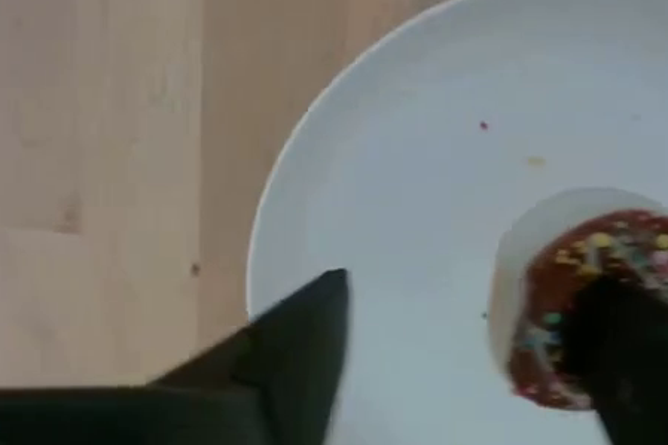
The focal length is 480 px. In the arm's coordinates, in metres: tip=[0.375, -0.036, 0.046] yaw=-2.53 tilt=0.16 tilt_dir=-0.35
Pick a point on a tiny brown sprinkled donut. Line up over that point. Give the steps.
Tiny brown sprinkled donut: pixel (628, 262)
Where the gripper would land: (452, 219)
Gap right in the image ~ 0.037 m
Gap up in the image ~ 0.007 m (measured in the arm's xy plane; from this camera angle, the point appears below the landing spot)
Image right, in the arm's axes = (cos(yaw), sin(yaw)) = (cos(-2.53), sin(-2.53)) = (-0.819, -0.574)
Image up, in the arm's axes = (-sin(yaw), cos(yaw)) = (0.574, -0.819)
Move = gap right * image right + gap up * image up = 0.037 * (-0.819, -0.574) + 0.007 * (0.574, -0.819) = (-0.026, -0.027) m
New position = tip + move = (0.375, -0.036) + (-0.026, -0.027) = (0.349, -0.063) m
Length of the move = sqrt((-0.026)**2 + (-0.027)**2) = 0.037 m
Lined up before moving (within 0.02 m)? 0.037 >= 0.02, so no
